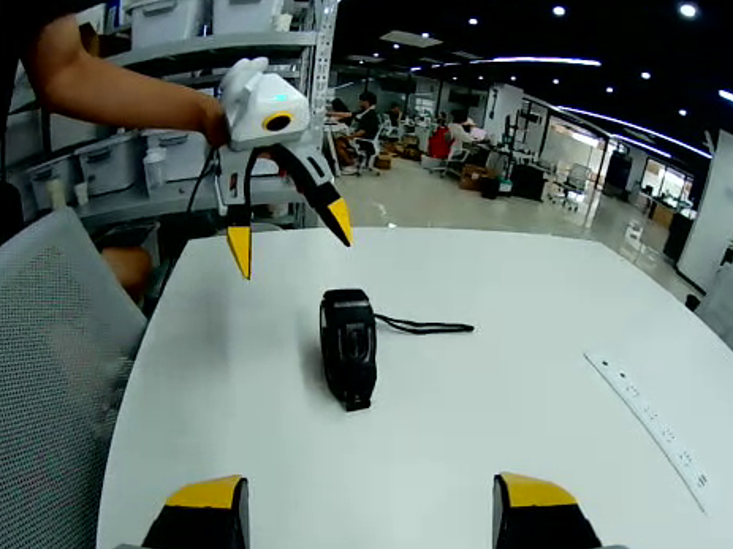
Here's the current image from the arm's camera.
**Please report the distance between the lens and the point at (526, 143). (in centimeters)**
About 534.8 centimeters from the camera.

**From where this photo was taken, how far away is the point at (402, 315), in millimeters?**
434 millimeters, roughly.

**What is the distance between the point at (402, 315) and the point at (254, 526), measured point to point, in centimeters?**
Approximately 31.2 centimeters.

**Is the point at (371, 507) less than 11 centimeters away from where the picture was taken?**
no

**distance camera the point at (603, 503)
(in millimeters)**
I'd say 193 millimeters.

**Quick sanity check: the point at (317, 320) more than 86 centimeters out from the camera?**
no

